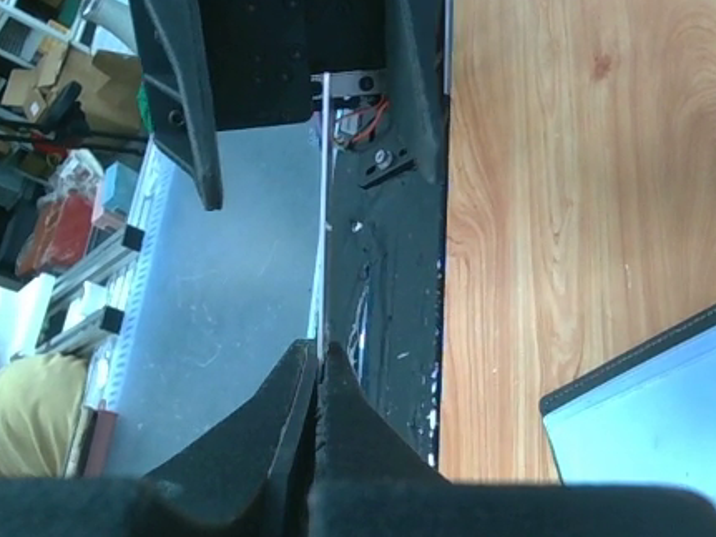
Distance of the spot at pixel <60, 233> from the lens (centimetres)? 344.7 cm
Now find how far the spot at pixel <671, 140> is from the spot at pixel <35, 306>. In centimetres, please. 94.7 cm
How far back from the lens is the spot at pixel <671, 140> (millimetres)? 346 mm
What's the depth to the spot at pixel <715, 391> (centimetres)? 27.8 cm
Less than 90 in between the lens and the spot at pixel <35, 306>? yes
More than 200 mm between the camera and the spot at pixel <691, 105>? yes
